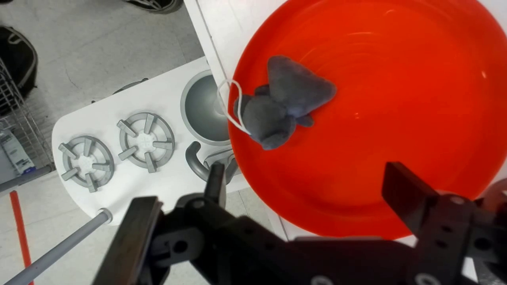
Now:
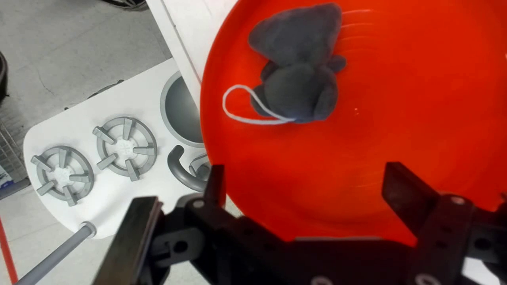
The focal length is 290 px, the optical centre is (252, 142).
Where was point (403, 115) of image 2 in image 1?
[397, 121]
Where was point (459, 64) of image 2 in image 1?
[445, 81]
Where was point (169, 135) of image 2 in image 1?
[187, 132]
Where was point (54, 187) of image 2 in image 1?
[77, 174]
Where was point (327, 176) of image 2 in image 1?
[330, 169]
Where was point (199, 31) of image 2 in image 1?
[230, 41]
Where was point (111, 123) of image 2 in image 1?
[134, 117]
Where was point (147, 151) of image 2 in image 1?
[165, 146]
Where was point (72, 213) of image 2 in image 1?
[91, 199]
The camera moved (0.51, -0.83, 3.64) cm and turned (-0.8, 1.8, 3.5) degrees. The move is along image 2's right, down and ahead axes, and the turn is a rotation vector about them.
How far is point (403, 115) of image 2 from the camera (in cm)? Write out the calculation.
Match in image 1: (397, 121)
Lens distortion: small
With the camera's turn undone = (397, 121) rotated by (0.8, -1.8, -3.5) degrees = (384, 109)
Parallax in x = 384 − 403 = -19 px
Pixels from centre = 384 − 252 = 132 px
Depth = (focal length × move right − pixels from centre × move ahead) ÷ parallax = (290 × 0.51 − 132 × 3.64) ÷ (-19) = (147.9 − 480.48) ÷ (-19) = -332.58 ÷ (-19) = 17.5 cm
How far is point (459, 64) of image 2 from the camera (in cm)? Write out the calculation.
Match in image 1: (445, 81)
Lens distortion: small
With the camera's turn undone = (445, 81) rotated by (0.8, -1.8, -3.5) degrees = (429, 67)
Parallax in x = 429 − 459 = -30 px
Pixels from centre = 429 − 252 = 177 px
Depth = (focal length × move right − pixels from centre × move ahead) ÷ parallax = (290 × 0.51 − 177 × 3.64) ÷ (-30) = (147.9 − 644.28) ÷ (-30) = -496.38 ÷ (-30) = 16.5 cm
